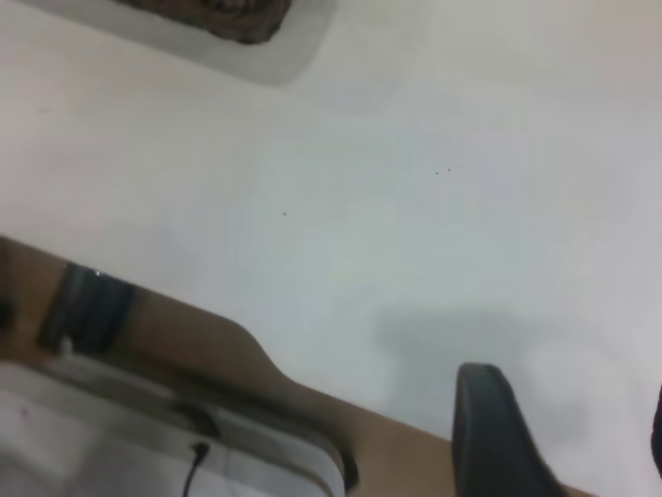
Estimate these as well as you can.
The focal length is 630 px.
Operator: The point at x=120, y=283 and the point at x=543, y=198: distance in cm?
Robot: That's roughly 30.7 centimetres.
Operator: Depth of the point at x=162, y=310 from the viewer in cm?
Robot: It's roughly 45.4 centimetres from the lens.
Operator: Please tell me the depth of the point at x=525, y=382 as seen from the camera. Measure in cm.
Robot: 42.9 centimetres, roughly.
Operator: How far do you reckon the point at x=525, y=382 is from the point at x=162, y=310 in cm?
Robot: Approximately 25.8 centimetres.
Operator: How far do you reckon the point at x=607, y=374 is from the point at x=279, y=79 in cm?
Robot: Straight line: 30.5 centimetres.
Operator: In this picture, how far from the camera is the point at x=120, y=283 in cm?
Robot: It's 46.1 centimetres away.
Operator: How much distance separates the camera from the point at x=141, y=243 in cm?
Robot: About 45.5 centimetres.
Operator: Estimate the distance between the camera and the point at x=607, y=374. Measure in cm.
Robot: It's 42.6 centimetres away.
